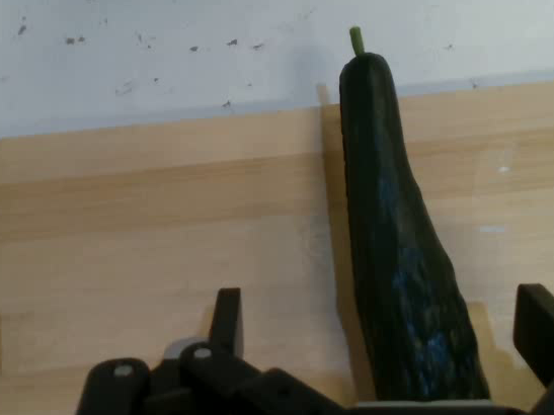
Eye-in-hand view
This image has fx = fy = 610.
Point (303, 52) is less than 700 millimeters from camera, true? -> Yes
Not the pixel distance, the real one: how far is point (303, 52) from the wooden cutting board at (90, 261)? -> 131 millimeters
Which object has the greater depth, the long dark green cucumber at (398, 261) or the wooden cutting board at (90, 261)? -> The wooden cutting board
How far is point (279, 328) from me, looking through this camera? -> 228 millimeters
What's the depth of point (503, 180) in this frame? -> 246 millimeters
